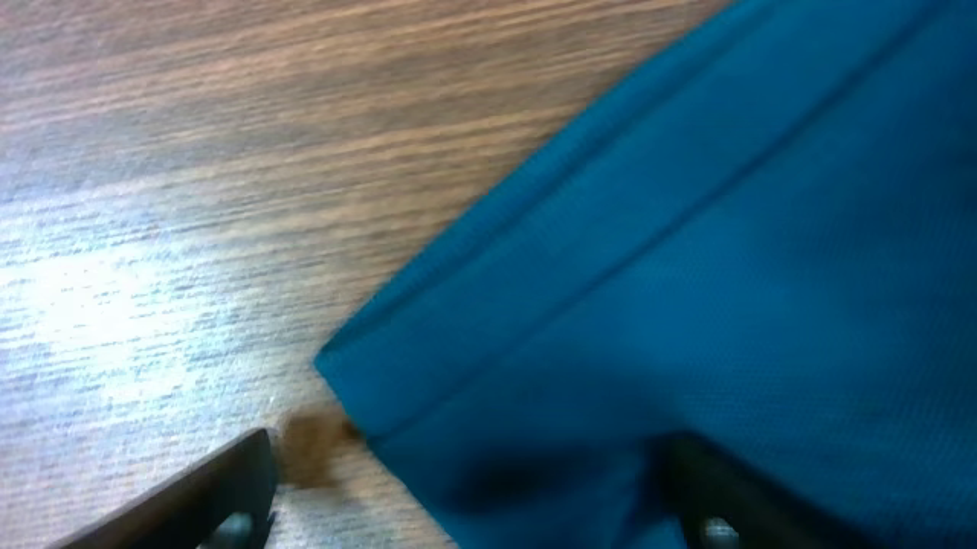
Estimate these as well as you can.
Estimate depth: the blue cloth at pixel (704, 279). 92 millimeters
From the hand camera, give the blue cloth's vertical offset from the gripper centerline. up by 32 millimeters
